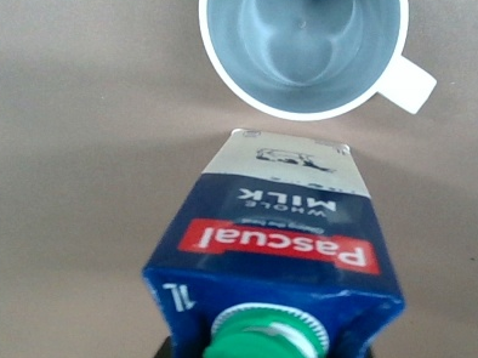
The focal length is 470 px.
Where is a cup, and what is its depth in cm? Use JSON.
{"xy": [302, 9], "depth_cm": 26.7}
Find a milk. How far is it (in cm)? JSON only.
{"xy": [274, 256], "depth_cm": 12.5}
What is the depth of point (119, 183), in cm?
30.8
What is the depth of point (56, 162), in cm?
30.4
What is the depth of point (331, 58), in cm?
27.5
